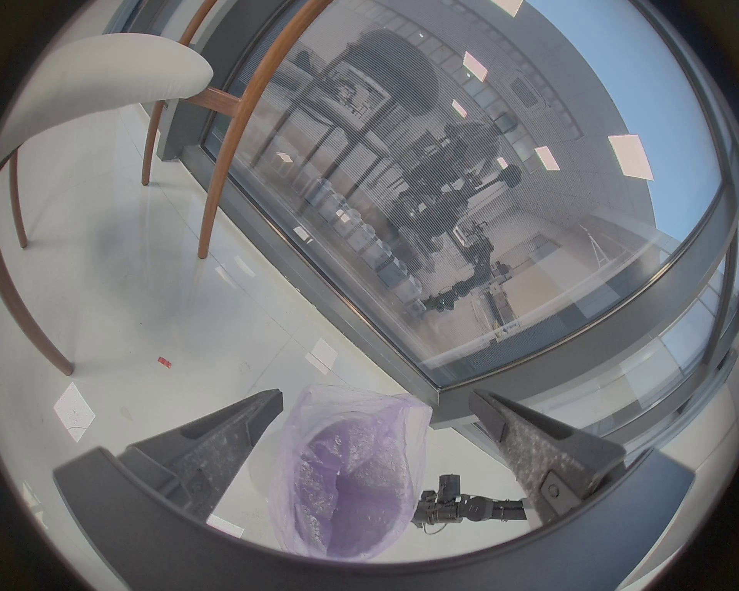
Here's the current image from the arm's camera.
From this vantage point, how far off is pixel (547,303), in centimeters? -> The camera is 50.4 cm from pixel (547,303).
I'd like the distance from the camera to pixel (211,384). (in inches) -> The camera is 13.5 in from pixel (211,384).
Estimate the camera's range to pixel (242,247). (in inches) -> It's 21.9 in away.
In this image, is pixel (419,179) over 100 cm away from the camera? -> no
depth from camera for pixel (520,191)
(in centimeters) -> 39.5 cm from the camera.
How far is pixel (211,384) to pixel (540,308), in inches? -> Looks like 36.5 in.
